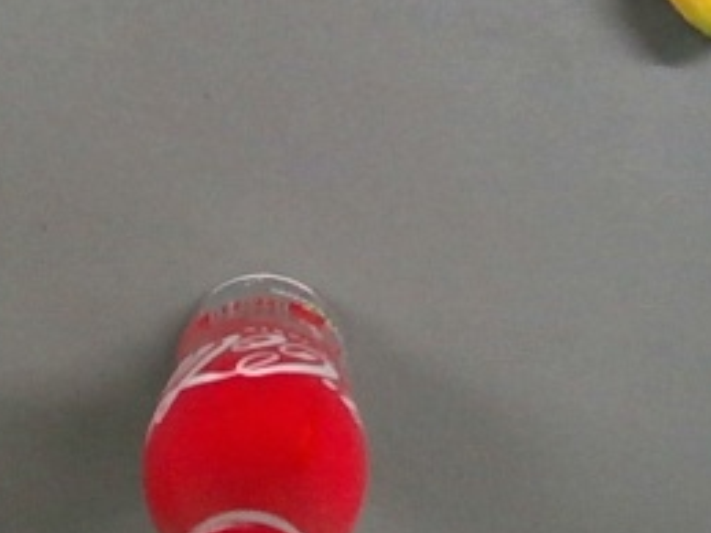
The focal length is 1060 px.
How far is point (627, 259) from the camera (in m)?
0.34
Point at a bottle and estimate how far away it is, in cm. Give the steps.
Location: (256, 449)
Opposite edges: (146, 495), (363, 495)
Size in pixels = 363 - 146 = 217 px
True size ≈ 4.6 cm
Depth = focal length · true size / size in pixels = 1060 · 4.6 / 217 = 22.5 cm
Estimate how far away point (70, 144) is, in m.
0.34
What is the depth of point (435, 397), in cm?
34.8
